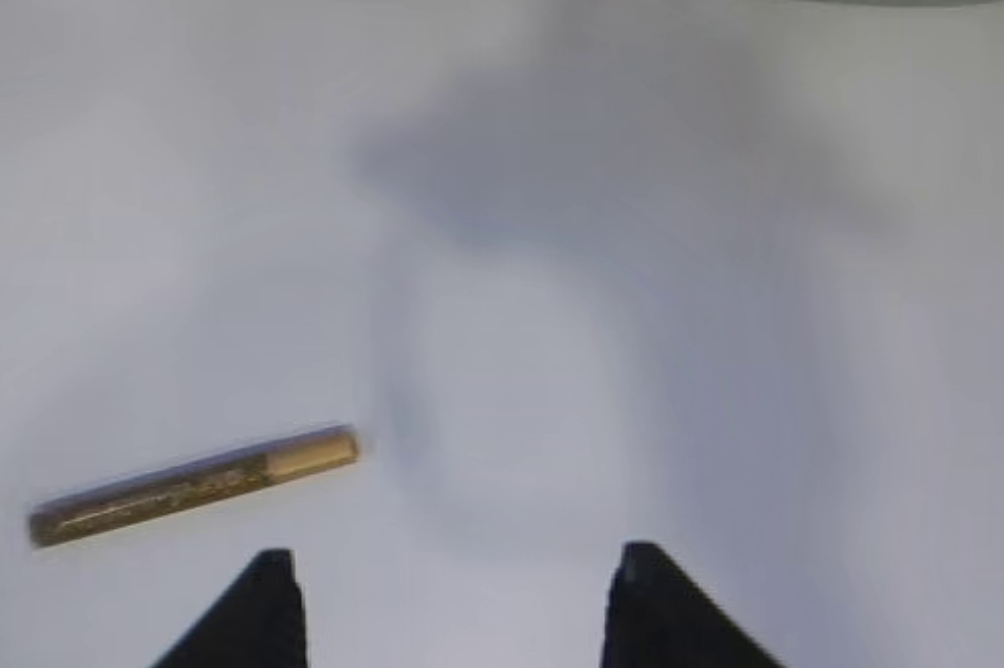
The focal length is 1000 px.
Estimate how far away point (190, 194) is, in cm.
38.8
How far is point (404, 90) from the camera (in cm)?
38.0
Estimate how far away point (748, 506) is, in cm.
36.5
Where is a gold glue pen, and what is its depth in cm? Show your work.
Pixel: (78, 516)
Endpoints: (31, 529), (357, 441)
Size in pixels = sqrt((357 - 31)^2 + (529 - 441)^2) = 338 px
Actual size: about 13.0 cm
Distance = focal length * actual size / size in pixels = 1000 * 13.0 / 338 = 38.5 cm
